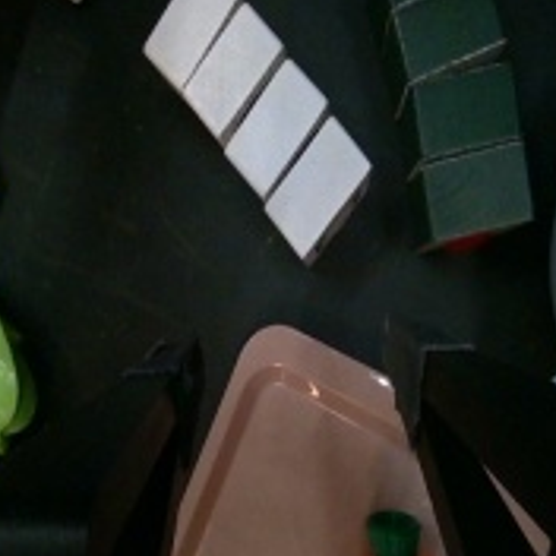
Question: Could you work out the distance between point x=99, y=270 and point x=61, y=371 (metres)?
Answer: 0.041 m

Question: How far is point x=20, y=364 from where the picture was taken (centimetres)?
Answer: 21.4 cm

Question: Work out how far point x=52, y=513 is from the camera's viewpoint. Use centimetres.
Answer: 7.0 cm

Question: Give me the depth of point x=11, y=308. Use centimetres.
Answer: 23.8 cm

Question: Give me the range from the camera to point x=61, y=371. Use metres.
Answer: 0.234 m

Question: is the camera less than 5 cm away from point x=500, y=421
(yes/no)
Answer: No

